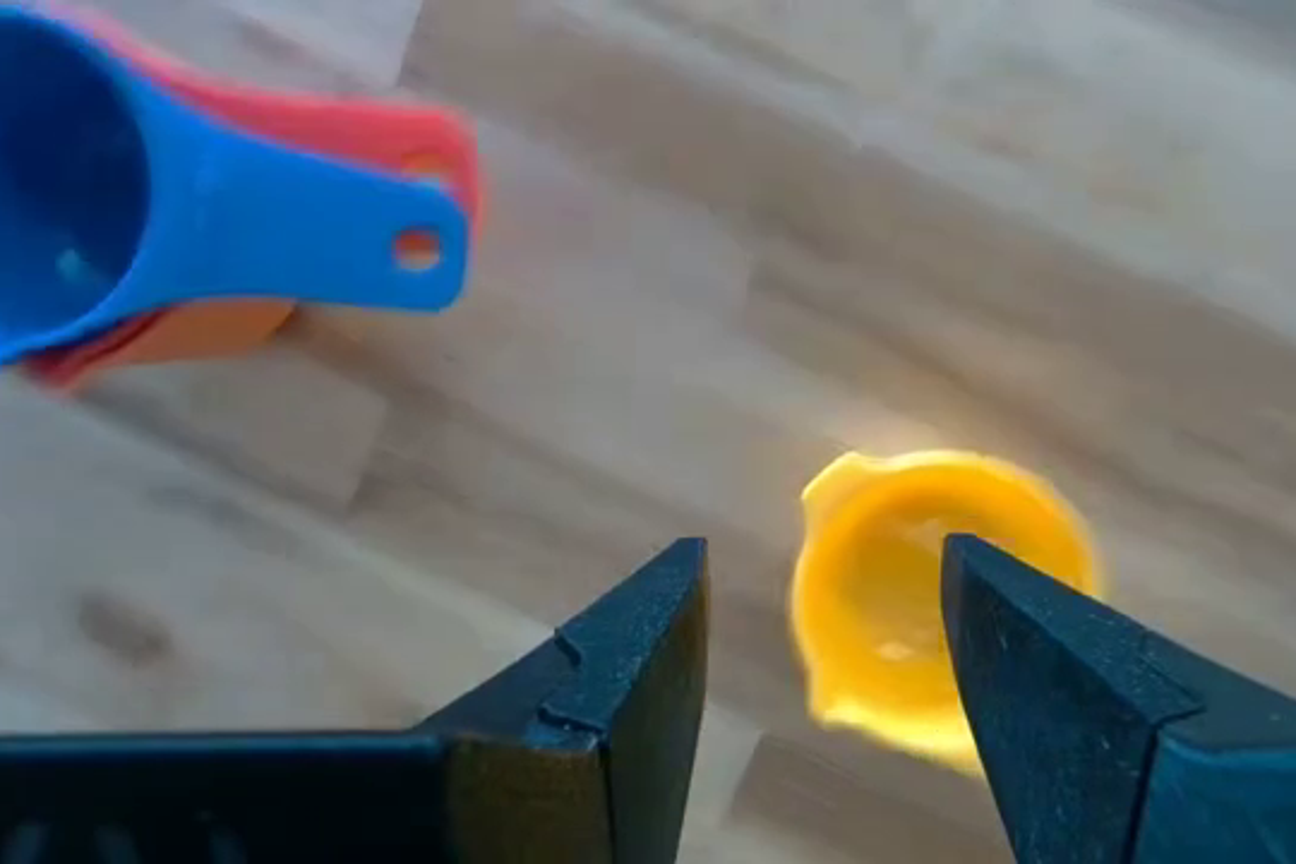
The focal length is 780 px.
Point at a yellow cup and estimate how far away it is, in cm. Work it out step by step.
Pixel: (886, 505)
Edge pixels: (885, 742), (980, 457)
Size in the image = √((980 - 885)² + (742 - 457)²) = 300 px
True size ≈ 7.3 cm
Depth = focal length · true size / size in the image = 780 · 7.3 / 300 = 19.0 cm
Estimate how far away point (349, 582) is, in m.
0.242
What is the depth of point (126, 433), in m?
0.245
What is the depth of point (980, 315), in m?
0.215
